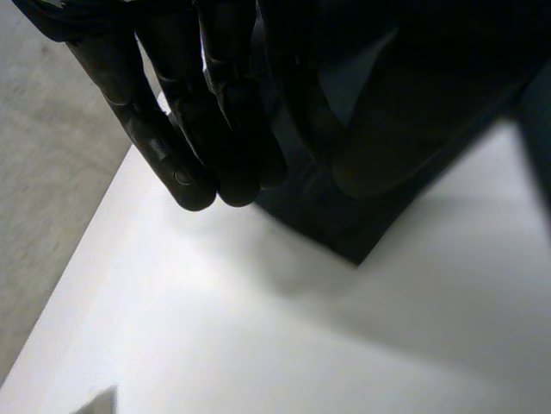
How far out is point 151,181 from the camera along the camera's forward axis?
400 mm

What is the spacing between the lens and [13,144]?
0.426 metres

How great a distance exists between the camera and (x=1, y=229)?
0.416 m

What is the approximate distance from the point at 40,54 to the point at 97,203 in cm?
20.8

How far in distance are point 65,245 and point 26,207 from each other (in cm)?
6.8

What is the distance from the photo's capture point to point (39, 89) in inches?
17.48

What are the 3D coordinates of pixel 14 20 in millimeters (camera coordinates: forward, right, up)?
(424, -331, 239)

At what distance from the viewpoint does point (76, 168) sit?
476mm

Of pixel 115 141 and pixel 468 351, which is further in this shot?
pixel 115 141

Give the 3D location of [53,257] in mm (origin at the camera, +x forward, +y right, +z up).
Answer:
(453, -301, -64)

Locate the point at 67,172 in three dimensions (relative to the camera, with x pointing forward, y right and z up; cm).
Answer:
(46.8, -29.1, 5.3)

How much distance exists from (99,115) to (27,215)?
171mm

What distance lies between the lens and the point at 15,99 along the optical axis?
1.397 feet

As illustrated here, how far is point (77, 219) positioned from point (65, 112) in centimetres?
15.0

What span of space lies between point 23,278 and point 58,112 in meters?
0.225

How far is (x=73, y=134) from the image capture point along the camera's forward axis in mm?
474

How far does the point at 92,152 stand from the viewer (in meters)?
0.491

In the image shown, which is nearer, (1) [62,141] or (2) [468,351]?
(2) [468,351]

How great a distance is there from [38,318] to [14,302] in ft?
0.116

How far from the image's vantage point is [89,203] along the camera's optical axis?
1.595ft
